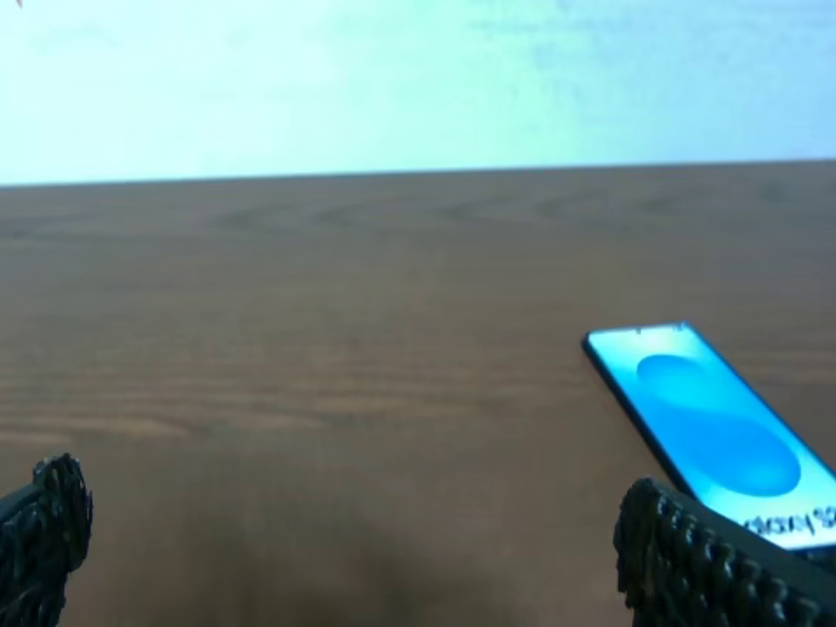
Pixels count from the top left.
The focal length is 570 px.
<question>How deep is the phone located at [737, 458] relative to the fingertips, in the gripper's pointing direction?
1) 8.2 centimetres 2) 15.3 centimetres 3) 28.3 centimetres 4) 52.5 centimetres</question>
<answer>2)</answer>
<question>Please say if the phone located at [737, 458] is on the left or right of the tool.
1) right 2) left</question>
<answer>1)</answer>
